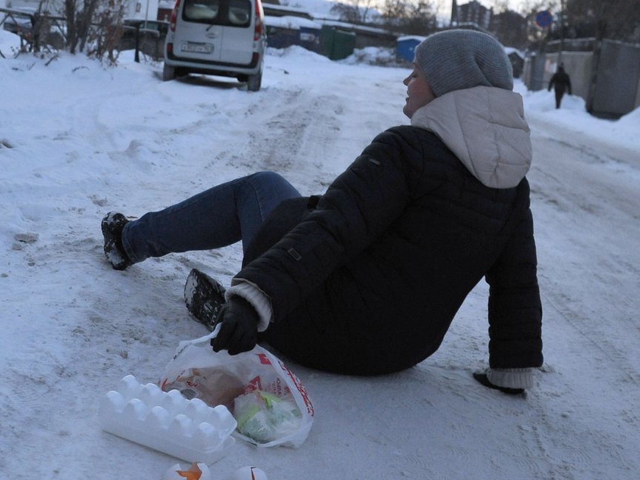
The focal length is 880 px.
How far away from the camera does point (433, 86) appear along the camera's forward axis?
8.87 feet

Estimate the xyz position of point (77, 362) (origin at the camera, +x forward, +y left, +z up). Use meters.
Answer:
(2.76, 0.77, -0.39)

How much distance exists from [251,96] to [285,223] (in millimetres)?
11988

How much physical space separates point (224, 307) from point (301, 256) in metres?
0.27

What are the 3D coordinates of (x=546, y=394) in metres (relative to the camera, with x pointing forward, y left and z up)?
(3.28, -0.85, -0.58)

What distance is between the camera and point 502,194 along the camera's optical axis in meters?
2.74

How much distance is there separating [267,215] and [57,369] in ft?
2.94

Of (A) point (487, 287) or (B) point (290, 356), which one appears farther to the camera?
(A) point (487, 287)

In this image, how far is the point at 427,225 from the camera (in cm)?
270

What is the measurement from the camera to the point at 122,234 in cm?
366

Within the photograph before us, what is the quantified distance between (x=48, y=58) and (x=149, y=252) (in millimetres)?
11207

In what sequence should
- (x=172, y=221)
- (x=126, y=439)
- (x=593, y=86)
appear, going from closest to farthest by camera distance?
(x=126, y=439)
(x=172, y=221)
(x=593, y=86)

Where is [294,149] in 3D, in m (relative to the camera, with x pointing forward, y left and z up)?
(8.73, 0.25, 0.90)

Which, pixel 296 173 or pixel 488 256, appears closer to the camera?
pixel 488 256

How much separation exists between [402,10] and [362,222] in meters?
67.5

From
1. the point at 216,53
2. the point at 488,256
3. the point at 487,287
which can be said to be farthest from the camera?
the point at 216,53

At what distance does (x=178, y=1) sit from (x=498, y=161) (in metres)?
14.5

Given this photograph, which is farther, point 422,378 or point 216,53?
point 216,53

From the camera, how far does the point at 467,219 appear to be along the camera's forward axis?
8.92ft

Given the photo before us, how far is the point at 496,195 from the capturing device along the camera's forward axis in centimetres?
273

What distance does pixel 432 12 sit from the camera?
6722 centimetres

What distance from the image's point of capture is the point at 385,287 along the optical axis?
9.17 ft

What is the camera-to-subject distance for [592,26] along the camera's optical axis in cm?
3025
